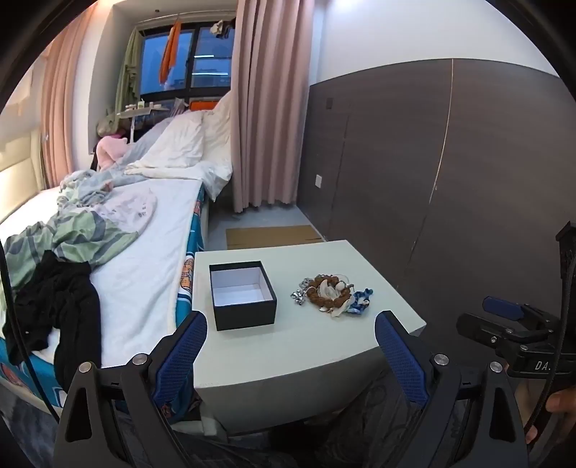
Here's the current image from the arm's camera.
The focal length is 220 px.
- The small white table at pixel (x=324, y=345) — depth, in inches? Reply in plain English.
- Looks like 13.7 inches.
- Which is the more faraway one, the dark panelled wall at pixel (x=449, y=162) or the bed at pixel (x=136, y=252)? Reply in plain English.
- The dark panelled wall is farther.
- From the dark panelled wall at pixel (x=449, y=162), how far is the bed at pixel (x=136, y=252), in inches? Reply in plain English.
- Somewhere around 41.1 inches.
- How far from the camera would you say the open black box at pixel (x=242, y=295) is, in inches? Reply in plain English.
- 17.1 inches, roughly.
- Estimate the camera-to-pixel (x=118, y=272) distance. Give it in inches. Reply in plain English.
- It's about 16.6 inches away.
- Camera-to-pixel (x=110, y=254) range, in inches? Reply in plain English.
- 18.0 inches or so.
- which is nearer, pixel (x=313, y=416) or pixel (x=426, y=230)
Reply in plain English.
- Pixel (x=313, y=416) is closer to the camera.
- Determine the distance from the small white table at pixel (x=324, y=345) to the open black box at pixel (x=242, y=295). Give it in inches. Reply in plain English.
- Looks like 7.5 inches.
